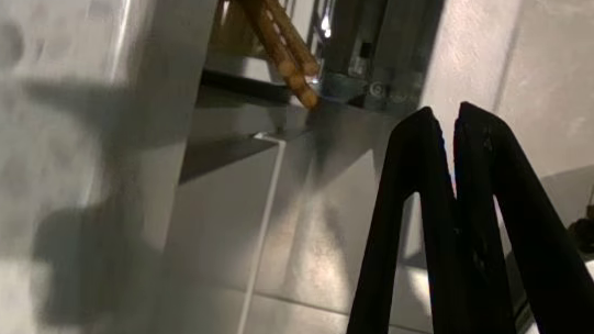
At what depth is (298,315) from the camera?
1013 millimetres

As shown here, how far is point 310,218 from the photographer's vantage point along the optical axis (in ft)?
3.226

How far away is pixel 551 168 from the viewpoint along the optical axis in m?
0.939

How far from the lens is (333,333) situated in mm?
1005

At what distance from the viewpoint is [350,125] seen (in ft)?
3.105

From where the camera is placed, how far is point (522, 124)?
0.932 m

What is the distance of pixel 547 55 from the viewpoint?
91.9 centimetres
